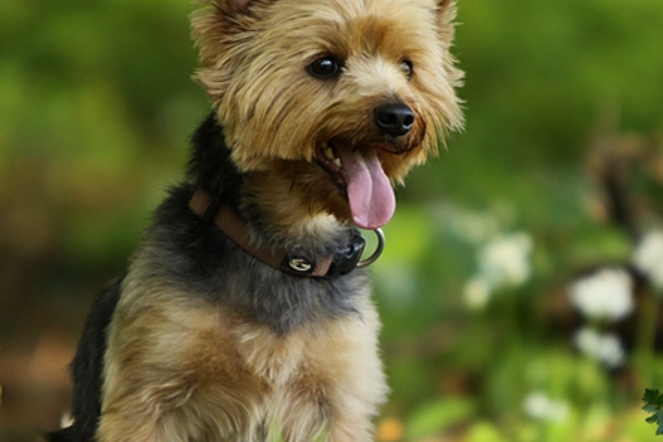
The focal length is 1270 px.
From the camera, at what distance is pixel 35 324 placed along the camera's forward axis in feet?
27.1

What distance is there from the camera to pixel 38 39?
1003 centimetres

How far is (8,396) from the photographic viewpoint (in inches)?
278

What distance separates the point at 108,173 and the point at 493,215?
11.2ft

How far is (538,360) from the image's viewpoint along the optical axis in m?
6.33

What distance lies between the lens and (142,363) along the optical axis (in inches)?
139

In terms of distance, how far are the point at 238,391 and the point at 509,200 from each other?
4.78 meters

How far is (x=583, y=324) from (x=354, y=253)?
9.91 ft

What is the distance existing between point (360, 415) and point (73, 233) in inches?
220

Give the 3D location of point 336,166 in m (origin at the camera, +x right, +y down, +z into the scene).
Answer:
(0.02, -0.16, 3.68)

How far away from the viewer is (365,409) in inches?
148

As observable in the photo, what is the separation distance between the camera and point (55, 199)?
9531 mm

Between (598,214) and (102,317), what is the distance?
3934 mm

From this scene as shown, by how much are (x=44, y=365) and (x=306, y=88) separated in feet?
14.7

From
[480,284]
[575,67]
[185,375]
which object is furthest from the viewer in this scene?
[575,67]

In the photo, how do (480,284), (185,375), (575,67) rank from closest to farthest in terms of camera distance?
(185,375) < (480,284) < (575,67)

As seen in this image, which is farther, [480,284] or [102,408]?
[480,284]

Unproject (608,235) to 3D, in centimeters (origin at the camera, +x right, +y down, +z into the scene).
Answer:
(152, 8, 690)

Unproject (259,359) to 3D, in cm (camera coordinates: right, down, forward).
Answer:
(-20, 38, 352)

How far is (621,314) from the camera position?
5.71m

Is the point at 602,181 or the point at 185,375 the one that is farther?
the point at 602,181

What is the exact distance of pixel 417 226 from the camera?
7.92 meters
